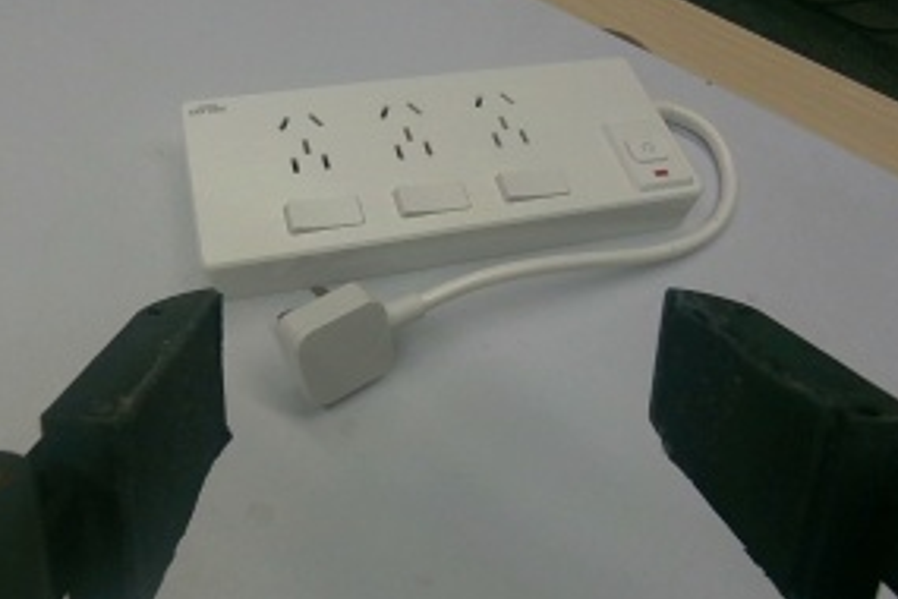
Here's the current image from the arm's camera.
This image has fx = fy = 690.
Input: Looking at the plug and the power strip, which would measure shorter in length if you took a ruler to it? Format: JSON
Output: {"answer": "plug"}
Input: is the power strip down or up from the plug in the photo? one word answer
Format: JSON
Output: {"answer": "up"}
